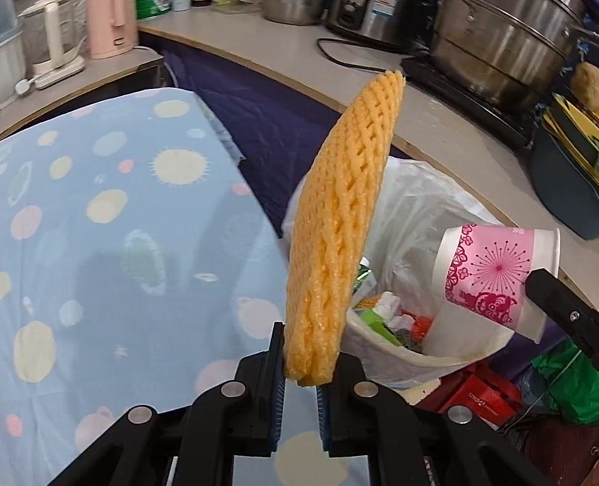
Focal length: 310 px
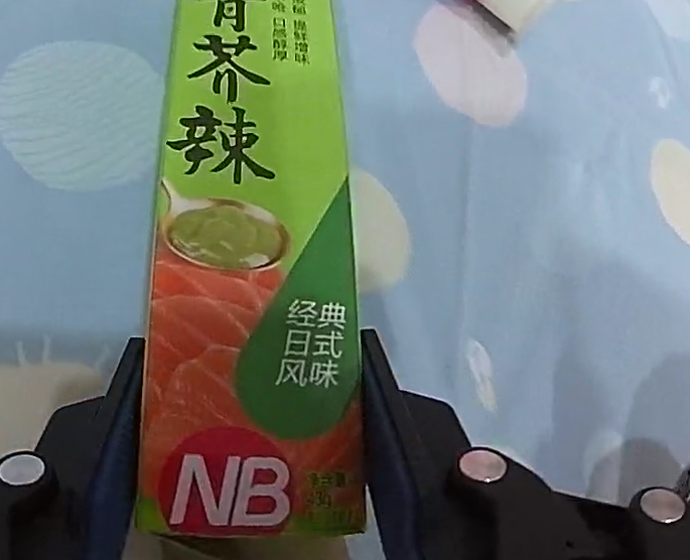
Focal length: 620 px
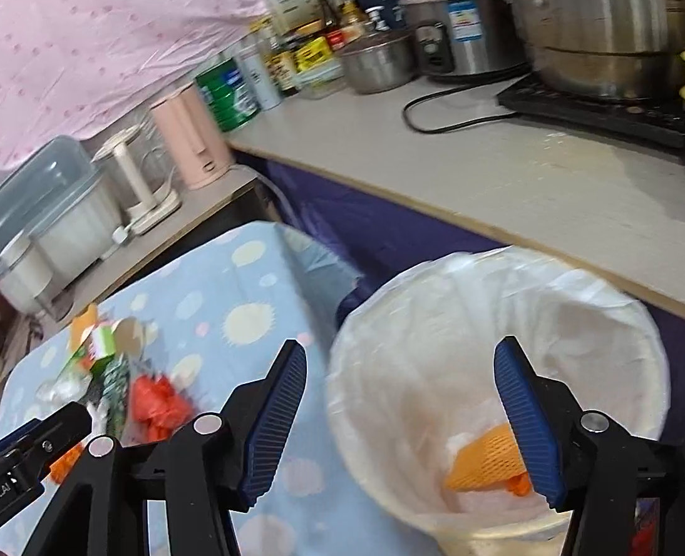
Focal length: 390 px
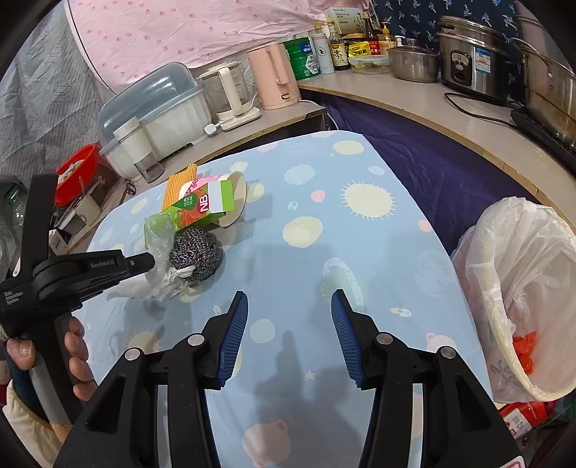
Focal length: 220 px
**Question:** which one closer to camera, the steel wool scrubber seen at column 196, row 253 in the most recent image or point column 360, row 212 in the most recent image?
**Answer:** I'd say the steel wool scrubber seen at column 196, row 253 in the most recent image.

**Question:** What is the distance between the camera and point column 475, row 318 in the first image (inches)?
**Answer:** Maybe 12.4 inches.

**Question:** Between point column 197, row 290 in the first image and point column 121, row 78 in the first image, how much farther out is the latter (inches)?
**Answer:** I'd say 11.6 inches.

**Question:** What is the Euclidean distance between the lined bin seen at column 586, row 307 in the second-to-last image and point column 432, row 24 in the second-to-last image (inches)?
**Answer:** About 22.6 inches.

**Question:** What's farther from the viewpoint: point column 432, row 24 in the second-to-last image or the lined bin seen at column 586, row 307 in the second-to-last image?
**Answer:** That's point column 432, row 24 in the second-to-last image.

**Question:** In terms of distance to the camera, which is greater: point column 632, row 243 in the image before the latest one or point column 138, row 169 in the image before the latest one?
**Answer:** Point column 138, row 169 in the image before the latest one is more distant.

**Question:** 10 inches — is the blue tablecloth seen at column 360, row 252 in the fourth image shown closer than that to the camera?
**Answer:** yes

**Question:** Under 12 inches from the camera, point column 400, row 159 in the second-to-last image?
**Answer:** no

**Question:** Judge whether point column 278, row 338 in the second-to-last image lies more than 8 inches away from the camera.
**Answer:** yes

